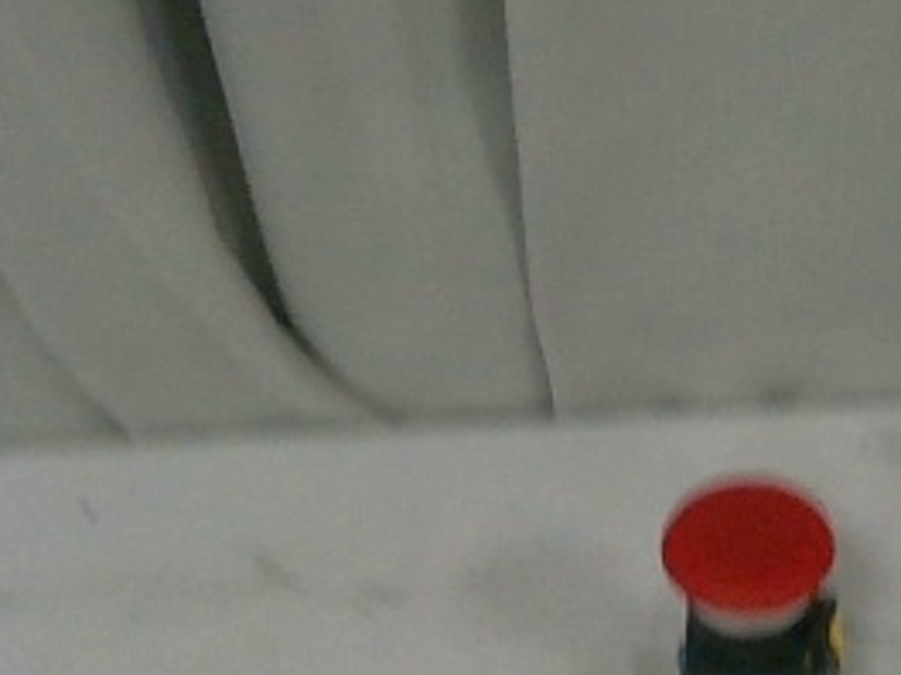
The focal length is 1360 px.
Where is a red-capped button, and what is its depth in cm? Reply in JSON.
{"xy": [745, 543], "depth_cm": 29.6}
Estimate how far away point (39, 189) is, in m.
0.336
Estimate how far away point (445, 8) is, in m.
0.300
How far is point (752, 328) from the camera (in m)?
0.390
